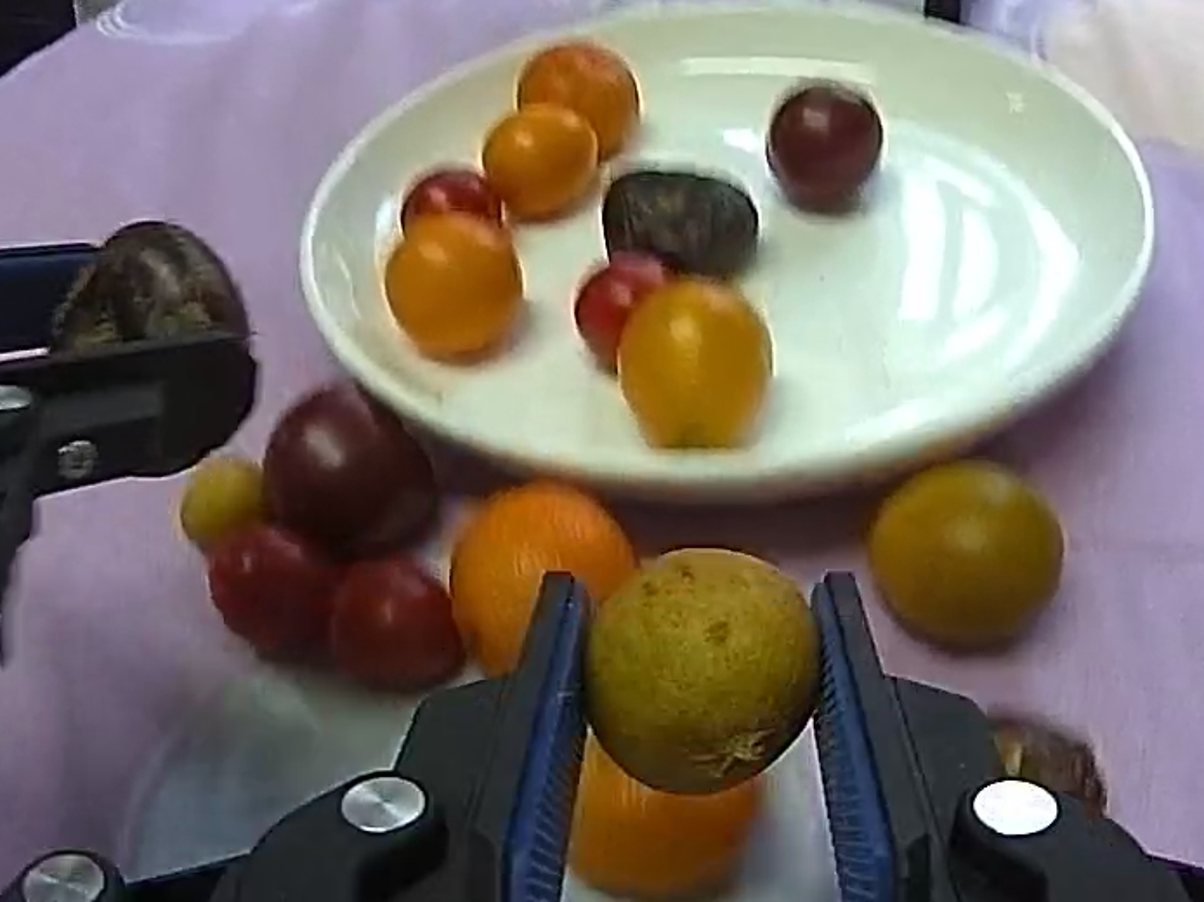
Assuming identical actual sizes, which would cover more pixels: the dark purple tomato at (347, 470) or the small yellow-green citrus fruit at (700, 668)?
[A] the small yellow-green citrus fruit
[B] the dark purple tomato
[A]
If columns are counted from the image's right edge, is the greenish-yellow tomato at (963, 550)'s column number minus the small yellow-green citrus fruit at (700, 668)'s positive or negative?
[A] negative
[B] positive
[A]
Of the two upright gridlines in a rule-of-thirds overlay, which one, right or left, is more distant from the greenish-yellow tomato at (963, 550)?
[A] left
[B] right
[A]
